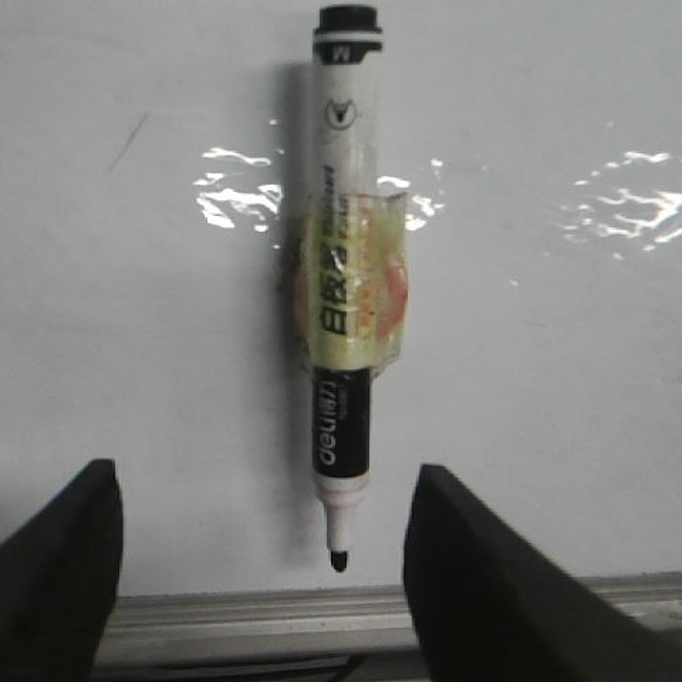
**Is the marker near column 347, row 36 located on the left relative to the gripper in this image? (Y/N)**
N.

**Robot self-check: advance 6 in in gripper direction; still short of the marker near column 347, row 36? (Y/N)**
N.

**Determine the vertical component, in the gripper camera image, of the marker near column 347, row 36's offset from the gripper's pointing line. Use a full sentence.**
Relative to where the jaws point in the wrist view, the marker near column 347, row 36 is 2.9 in up.

